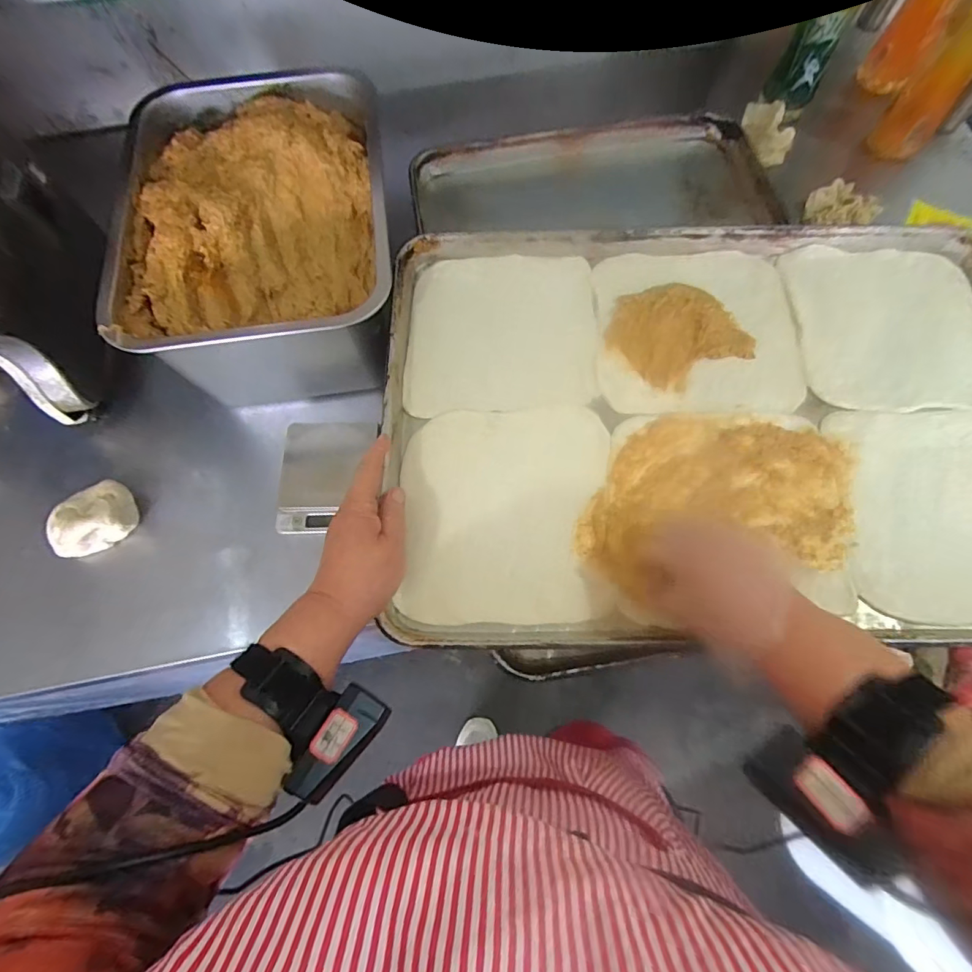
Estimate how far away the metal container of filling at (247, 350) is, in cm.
55.2
